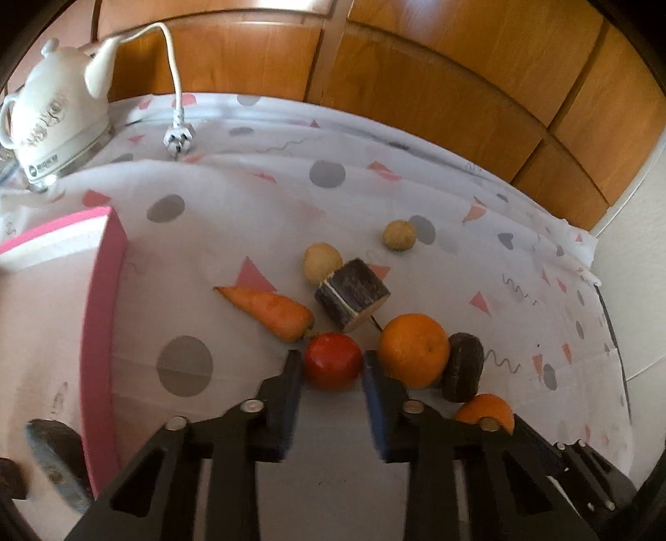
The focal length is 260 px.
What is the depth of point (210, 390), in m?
0.104
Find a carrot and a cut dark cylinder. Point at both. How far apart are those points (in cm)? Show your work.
Carrot: at (281, 314), depth ≈ 12.1 cm
Cut dark cylinder: at (350, 295), depth ≈ 12.4 cm
Gap in the image plane ≈ 3.4 cm
Depth gap = 12.4 − 12.1 = 0.3 cm
Total distance = √(gap in the image plane² + depth gap²) = √(3.4² + 0.3²) = 3.4 cm
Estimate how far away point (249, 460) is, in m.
0.057
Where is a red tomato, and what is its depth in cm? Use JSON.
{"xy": [334, 359], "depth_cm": 11.2}
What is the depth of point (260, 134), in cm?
24.1
